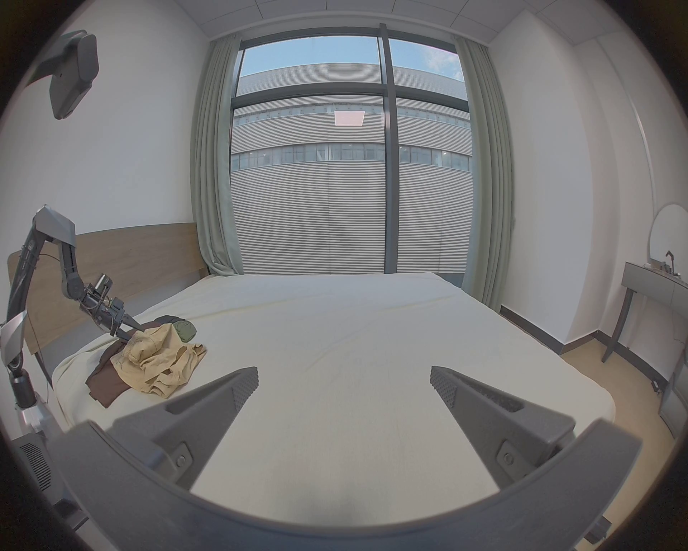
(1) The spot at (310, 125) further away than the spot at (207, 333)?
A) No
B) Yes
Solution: B)
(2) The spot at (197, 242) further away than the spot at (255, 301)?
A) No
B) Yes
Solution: B)
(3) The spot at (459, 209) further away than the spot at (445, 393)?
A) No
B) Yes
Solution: B)
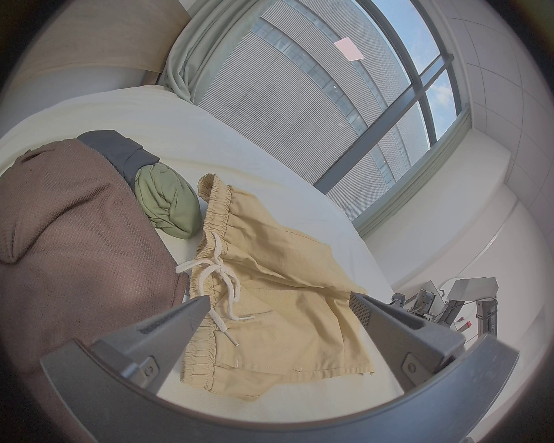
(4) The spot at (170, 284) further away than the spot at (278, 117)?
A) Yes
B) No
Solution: B)
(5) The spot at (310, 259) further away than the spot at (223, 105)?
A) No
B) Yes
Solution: A)
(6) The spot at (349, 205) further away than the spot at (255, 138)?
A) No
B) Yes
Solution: B)
